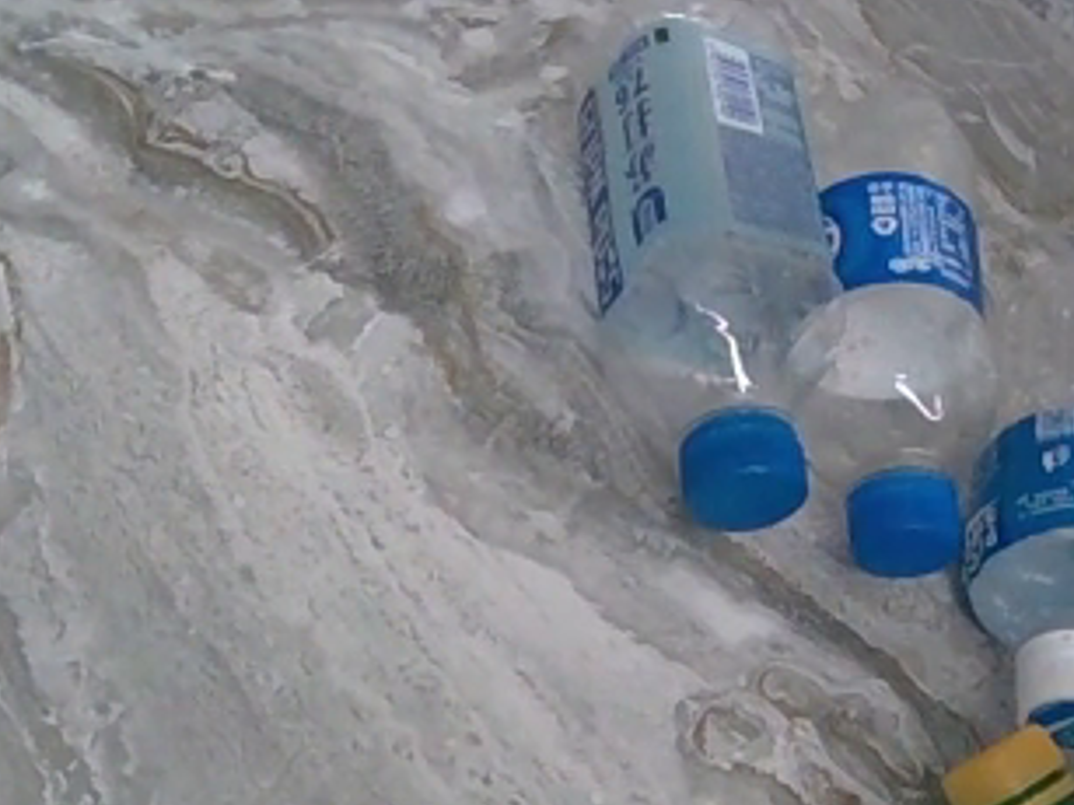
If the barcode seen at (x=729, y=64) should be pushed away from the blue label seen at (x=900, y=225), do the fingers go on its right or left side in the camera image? Right.
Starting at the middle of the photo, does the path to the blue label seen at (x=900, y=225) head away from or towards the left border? Away from.
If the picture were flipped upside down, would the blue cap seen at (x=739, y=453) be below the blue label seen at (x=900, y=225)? No.
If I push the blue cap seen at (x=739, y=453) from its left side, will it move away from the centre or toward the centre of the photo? Away from the centre.
